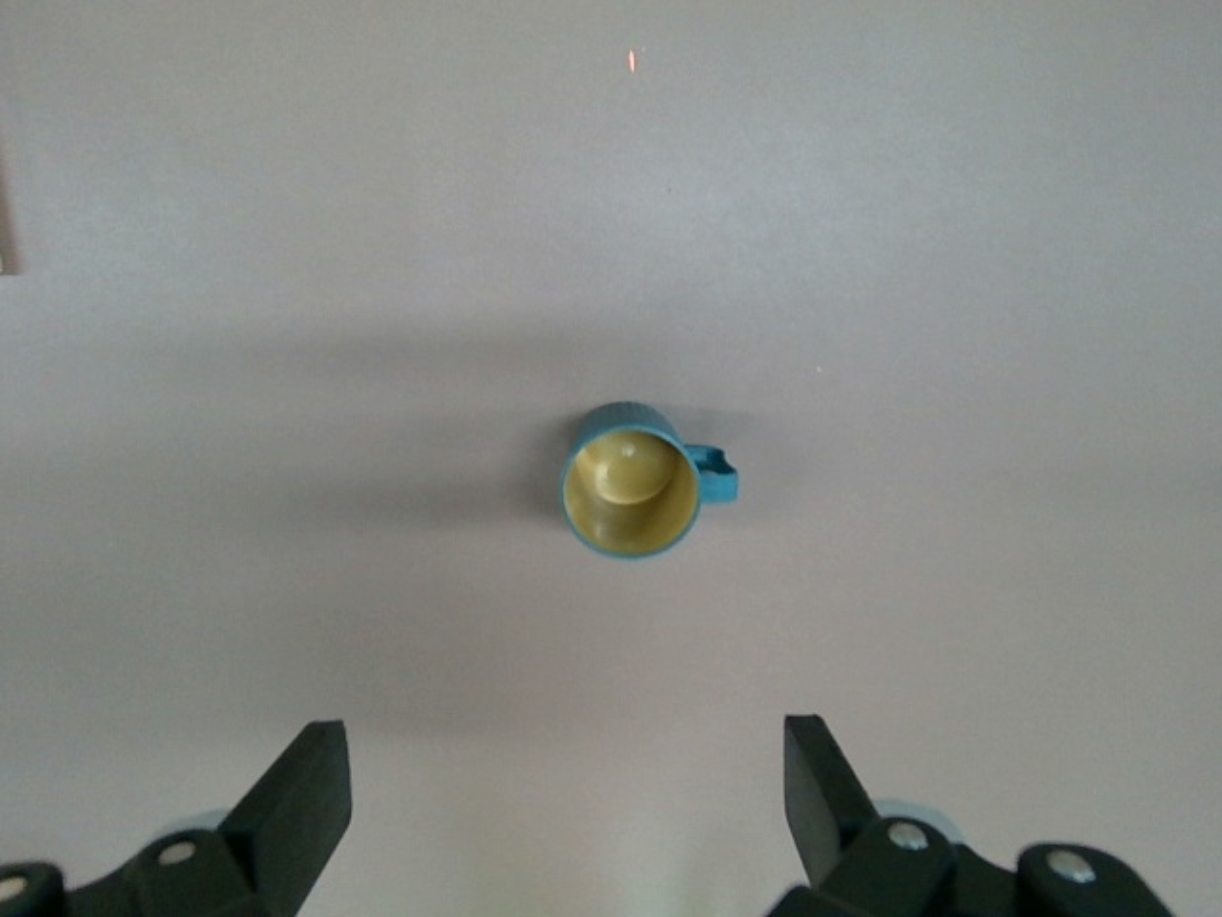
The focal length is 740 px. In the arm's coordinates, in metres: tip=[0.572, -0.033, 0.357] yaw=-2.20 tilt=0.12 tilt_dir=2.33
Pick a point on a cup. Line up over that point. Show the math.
Cup: pixel (634, 482)
Spot straight below the gripper: (606, 425)
Gap right in the picture ≈ 0.019 m
Gap up in the picture ≈ -0.038 m
Picture right, in the arm's axes = (cos(yaw), sin(yaw)) = (cos(-2.20), sin(-2.20)) = (-0.589, -0.808)
Picture up, in the arm's axes = (-sin(yaw), cos(yaw)) = (0.808, -0.589)
Move = gap right × picture right + gap up × picture up = 0.019 × (-0.589, -0.808) + (-0.038) × (0.808, -0.589) = (-0.042, 0.007) m
New position = tip + move = (0.572, -0.033) + (-0.042, 0.007) = (0.530, -0.026) m
Distance to move = √((-0.042)² + 0.007²) = 0.043 m
Lined up already (within 0.02 m)? 0.043 ≥ 0.02, so no
